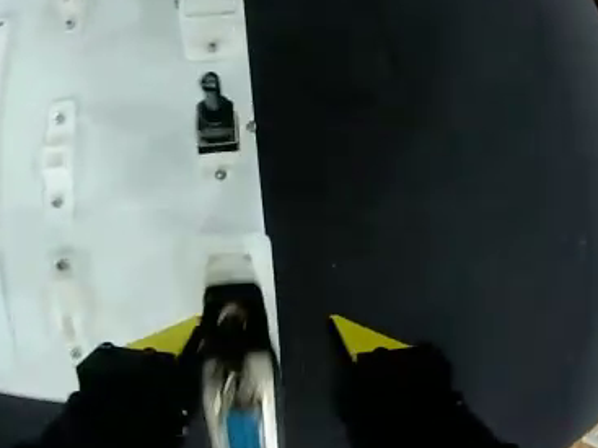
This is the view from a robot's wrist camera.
Prompt: camera to the point at <527, 409> distance pls
No need to be exact.
Response: 8 inches.

Prompt: camera to the white plastic board seen at <129, 31> distance pls
No need to be exact.
Response: 5 inches.

Prompt: camera to the point at <77, 136> distance pls
No need to be exact.
Response: 5 inches.

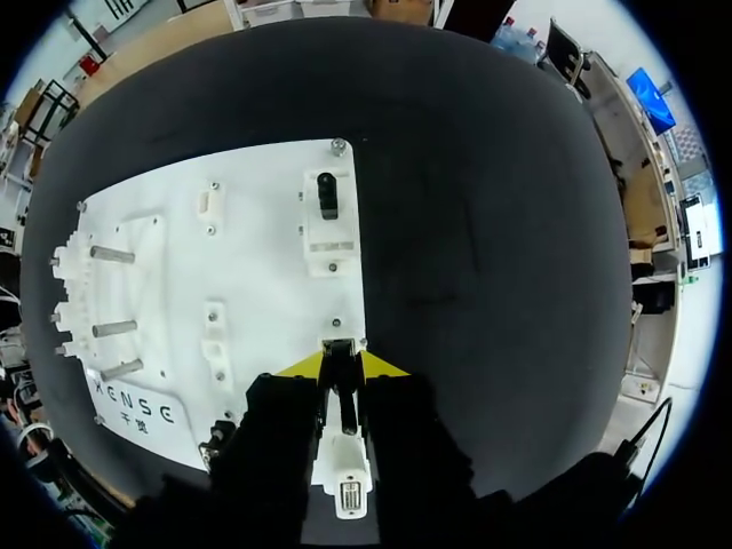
Prompt: camera to the point at <413, 343> distance pls
No need to be exact.
Response: 6 inches.

Prompt: camera to the point at <331, 127> distance pls
No need to be exact.
Response: 6 inches.

Prompt: camera to the point at <376, 448> distance pls
No need to be exact.
Response: 2 inches.

